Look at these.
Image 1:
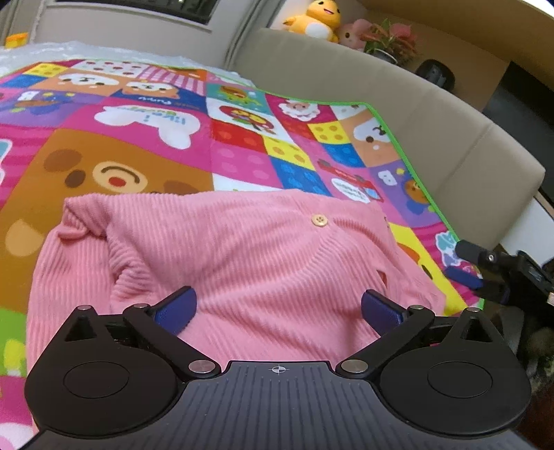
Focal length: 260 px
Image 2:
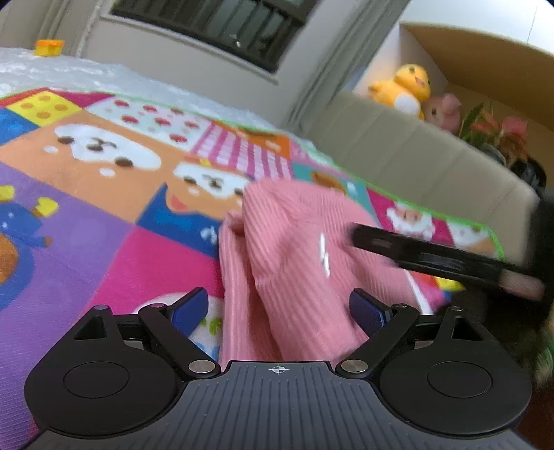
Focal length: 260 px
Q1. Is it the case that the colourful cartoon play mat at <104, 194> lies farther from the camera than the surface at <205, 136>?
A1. no

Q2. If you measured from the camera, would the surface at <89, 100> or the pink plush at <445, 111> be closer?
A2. the surface at <89, 100>

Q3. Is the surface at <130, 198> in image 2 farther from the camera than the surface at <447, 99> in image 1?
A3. no

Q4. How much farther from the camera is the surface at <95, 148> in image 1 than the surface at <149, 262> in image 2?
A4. 34 mm

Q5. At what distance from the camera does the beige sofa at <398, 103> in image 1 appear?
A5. 580 mm

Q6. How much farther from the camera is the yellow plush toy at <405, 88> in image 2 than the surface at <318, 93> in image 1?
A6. 189 mm

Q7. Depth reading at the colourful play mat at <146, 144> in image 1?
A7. 234 mm

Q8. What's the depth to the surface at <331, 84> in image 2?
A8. 1577 mm

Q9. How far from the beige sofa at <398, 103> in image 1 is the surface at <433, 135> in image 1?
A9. 137 mm

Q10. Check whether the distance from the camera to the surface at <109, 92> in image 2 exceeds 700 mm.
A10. no

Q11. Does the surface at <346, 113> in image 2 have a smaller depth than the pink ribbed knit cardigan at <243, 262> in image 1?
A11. no

